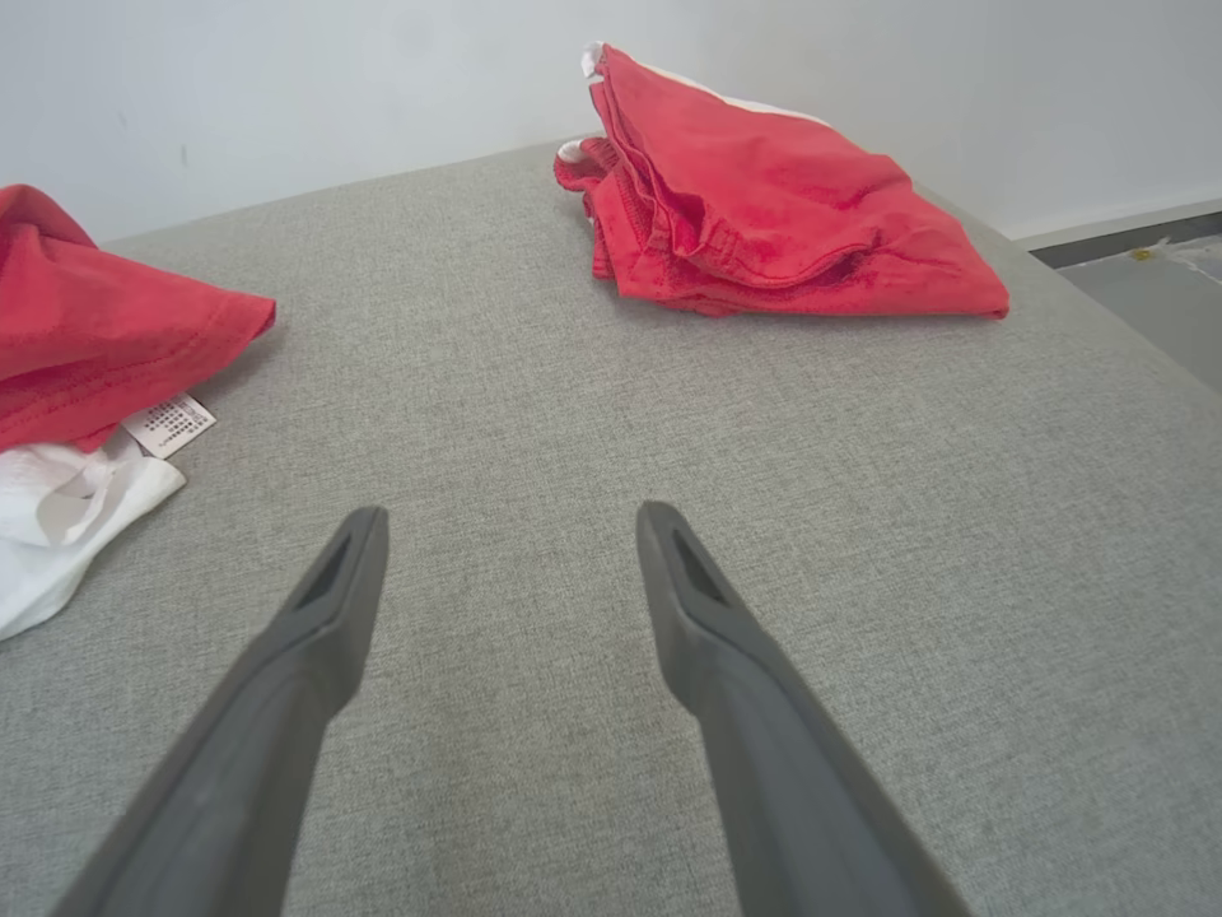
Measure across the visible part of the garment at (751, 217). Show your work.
Real span ~ 20.9 cm
Edges: (560, 150), (1007, 308)
Span in the image = sqrt((1007 - 560)**2 + (308 - 150)**2) = 474 px
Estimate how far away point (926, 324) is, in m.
0.247
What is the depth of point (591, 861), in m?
0.148
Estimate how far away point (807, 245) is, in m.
0.250
